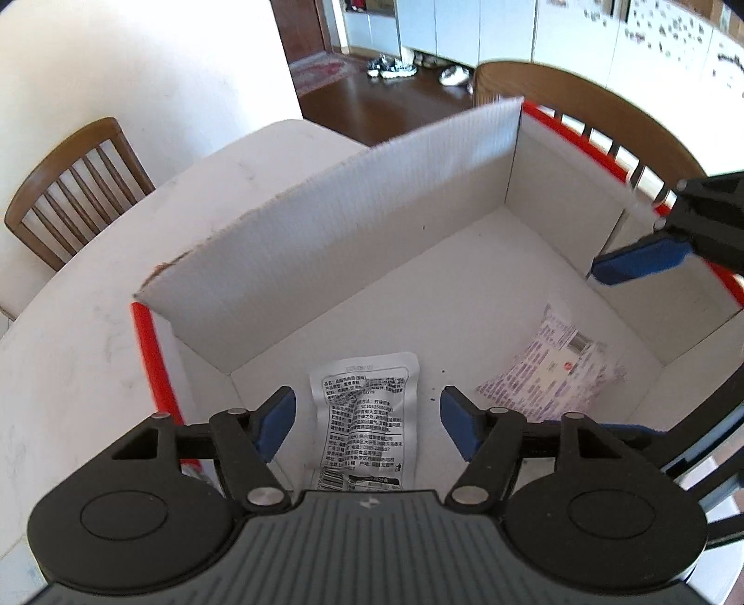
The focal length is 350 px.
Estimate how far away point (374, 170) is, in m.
0.183
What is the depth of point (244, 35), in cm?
75.7
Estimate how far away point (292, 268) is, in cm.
20.3
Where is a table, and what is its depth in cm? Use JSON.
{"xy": [101, 283], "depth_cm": 31.1}
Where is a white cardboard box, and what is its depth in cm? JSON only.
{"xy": [353, 218], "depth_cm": 20.2}
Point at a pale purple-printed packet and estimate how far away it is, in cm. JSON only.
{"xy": [553, 367], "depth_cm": 17.2}
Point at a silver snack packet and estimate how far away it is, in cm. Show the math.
Position in the image: (365, 413)
Edge pixels: (317, 421), (417, 421)
Span in the image = 417 - 317 = 100 px
Actual span: about 6.0 cm
Depth = focal length * actual span / span in the image = 350 * 6.0 / 100 = 21.0 cm
